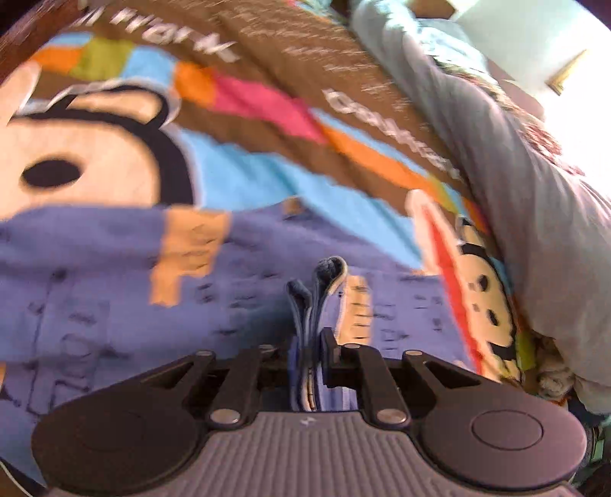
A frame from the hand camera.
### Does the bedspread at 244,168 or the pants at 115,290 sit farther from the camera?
the bedspread

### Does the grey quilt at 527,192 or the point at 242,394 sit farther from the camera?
the grey quilt at 527,192

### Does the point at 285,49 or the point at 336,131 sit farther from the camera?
the point at 285,49

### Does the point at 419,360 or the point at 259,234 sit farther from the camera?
the point at 259,234

